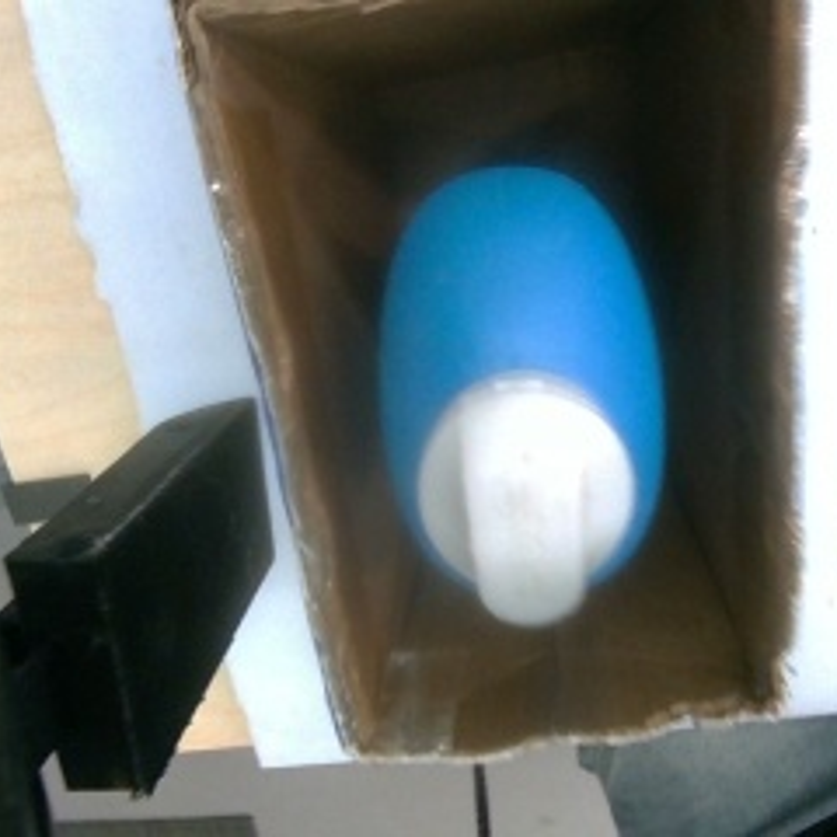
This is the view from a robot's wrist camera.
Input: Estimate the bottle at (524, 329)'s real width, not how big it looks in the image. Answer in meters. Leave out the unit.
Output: 0.051
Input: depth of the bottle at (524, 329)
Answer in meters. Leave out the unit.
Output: 0.125
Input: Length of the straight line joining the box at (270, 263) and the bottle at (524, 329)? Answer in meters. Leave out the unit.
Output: 0.049
